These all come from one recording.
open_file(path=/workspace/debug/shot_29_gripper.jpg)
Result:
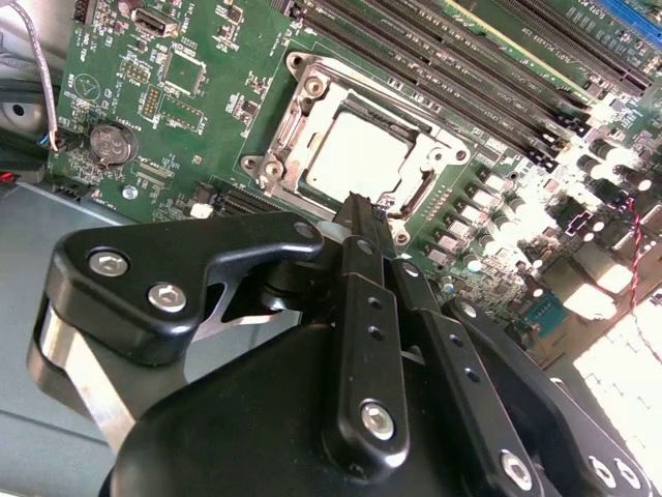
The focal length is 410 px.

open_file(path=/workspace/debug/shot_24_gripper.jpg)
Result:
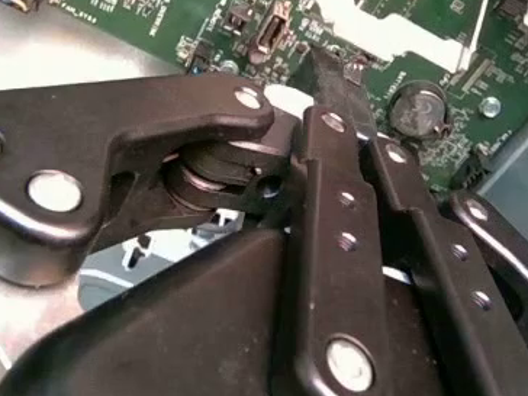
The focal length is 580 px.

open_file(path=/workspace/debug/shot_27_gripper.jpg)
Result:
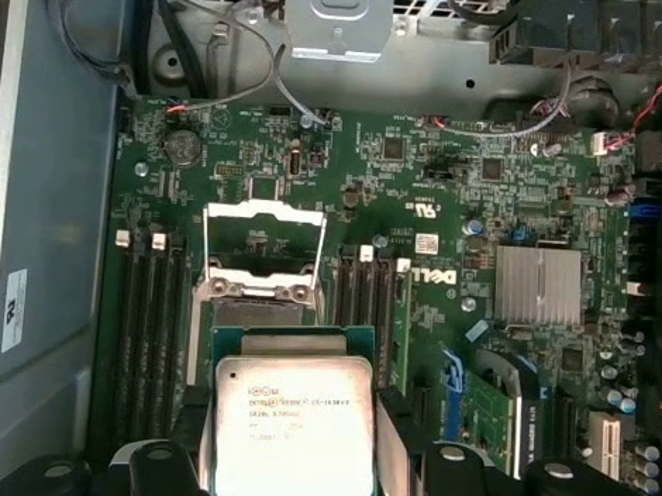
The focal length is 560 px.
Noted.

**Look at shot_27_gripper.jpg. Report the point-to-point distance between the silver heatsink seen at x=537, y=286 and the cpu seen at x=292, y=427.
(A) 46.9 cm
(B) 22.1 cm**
B

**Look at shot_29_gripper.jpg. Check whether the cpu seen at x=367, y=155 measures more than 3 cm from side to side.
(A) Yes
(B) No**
A

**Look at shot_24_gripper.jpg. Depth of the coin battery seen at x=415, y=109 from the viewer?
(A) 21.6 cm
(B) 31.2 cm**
A

